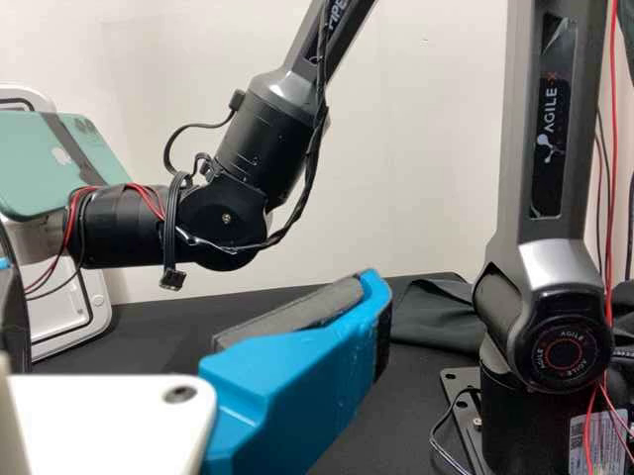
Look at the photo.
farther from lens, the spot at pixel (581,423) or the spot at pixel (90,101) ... spot at pixel (90,101)
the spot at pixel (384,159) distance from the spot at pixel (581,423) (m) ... 0.502
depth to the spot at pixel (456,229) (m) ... 0.754
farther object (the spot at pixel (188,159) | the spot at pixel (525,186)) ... spot at pixel (188,159)
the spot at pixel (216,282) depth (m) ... 0.780
